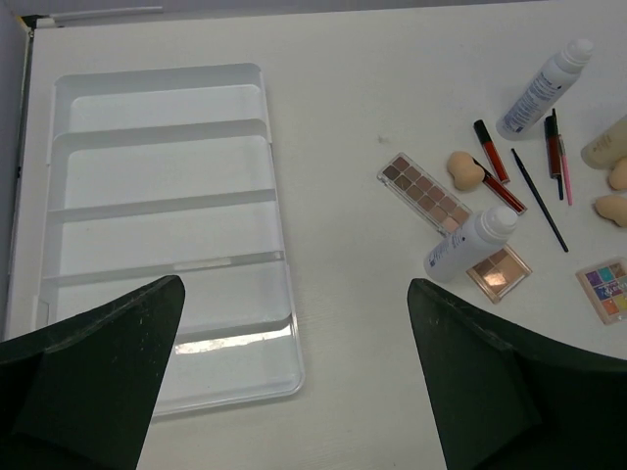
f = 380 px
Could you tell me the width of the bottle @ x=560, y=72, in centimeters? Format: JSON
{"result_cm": 3.9}
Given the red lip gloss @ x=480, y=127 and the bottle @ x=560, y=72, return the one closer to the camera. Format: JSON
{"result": "bottle"}
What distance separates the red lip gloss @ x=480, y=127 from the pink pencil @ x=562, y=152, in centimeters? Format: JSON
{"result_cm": 12.7}
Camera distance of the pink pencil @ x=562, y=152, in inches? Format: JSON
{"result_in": 21.6}
